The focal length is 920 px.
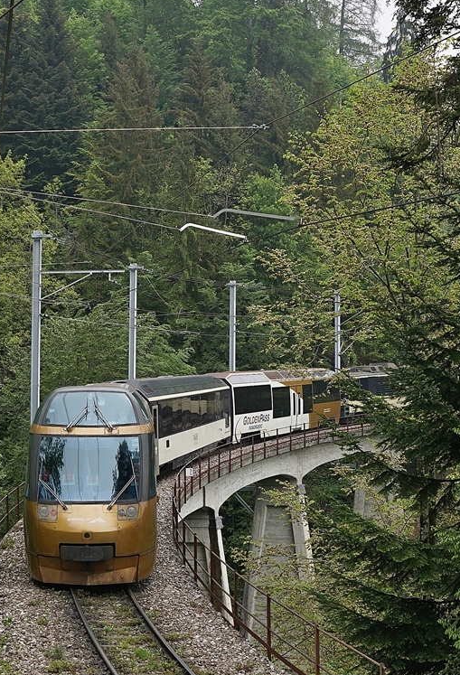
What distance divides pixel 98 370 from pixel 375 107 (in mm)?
15193

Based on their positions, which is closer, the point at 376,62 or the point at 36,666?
the point at 36,666

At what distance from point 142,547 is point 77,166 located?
43493mm

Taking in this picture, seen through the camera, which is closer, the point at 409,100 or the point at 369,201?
the point at 409,100

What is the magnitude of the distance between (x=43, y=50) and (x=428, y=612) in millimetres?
52389

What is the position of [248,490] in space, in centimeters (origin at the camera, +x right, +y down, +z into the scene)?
(98, 786, 4705)

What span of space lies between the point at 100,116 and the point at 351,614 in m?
48.0

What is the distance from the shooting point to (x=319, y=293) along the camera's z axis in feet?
82.0

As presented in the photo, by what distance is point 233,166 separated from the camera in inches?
2189

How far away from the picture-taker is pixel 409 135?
19.6 meters

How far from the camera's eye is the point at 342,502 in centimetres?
1227

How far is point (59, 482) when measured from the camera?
14134 millimetres

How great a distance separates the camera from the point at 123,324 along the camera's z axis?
32384 mm

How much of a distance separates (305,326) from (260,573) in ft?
24.5

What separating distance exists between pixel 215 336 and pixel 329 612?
40310mm

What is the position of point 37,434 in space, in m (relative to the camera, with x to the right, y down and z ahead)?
(-3.04, 1.53, 14.46)

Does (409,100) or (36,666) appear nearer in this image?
(36,666)

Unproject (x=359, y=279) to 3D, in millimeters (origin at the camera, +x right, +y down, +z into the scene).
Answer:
(2942, -1313, 20965)

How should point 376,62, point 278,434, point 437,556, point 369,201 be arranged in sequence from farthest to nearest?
point 376,62 > point 278,434 > point 369,201 > point 437,556

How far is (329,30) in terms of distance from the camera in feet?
221

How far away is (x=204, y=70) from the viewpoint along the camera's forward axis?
5773 centimetres

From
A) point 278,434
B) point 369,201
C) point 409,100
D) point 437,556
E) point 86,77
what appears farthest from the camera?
point 86,77

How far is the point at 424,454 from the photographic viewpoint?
11006 millimetres
